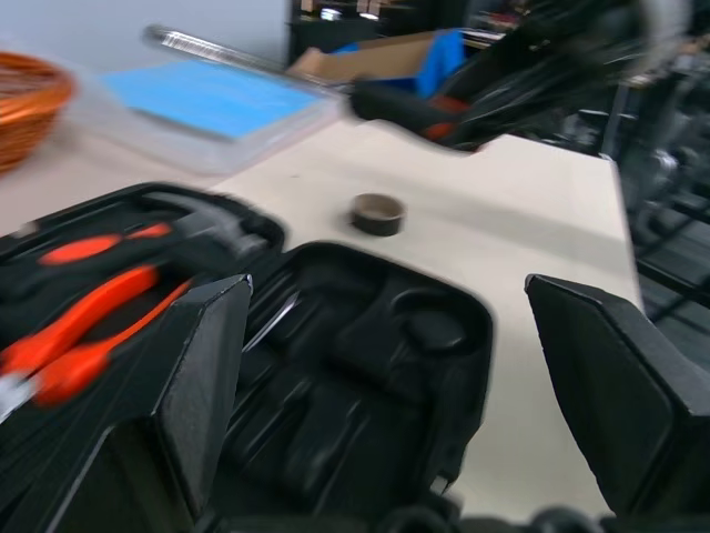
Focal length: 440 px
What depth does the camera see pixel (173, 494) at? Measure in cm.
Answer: I'd estimate 6.3 centimetres.
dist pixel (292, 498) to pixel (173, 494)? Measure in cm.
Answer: Looks like 12.0 centimetres.
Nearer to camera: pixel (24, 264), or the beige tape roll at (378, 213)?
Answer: Closer: pixel (24, 264)
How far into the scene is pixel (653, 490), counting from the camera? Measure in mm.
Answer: Approximately 63 millimetres.
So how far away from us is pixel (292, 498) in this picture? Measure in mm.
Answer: Approximately 169 millimetres.
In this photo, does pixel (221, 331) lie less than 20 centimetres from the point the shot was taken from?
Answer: Yes.
